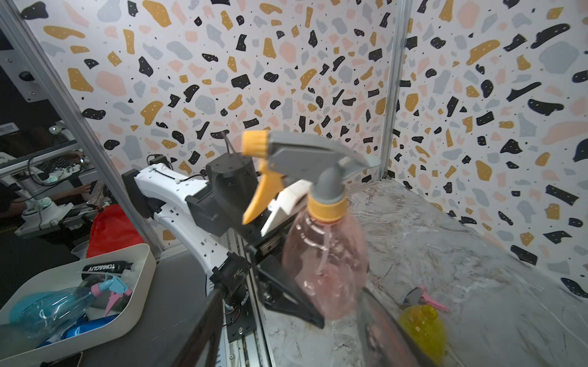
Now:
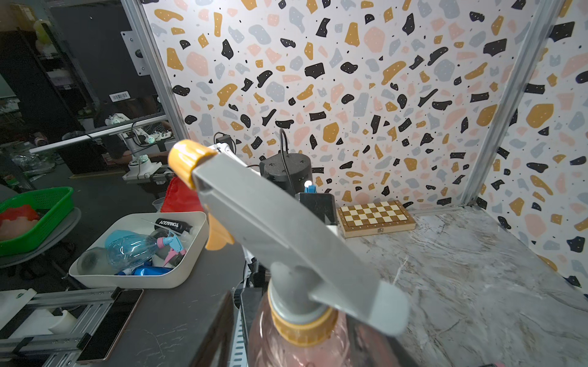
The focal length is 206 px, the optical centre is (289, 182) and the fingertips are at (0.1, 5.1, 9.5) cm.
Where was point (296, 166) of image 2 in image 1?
[240, 162]
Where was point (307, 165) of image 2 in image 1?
[249, 161]
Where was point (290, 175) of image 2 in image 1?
[237, 170]
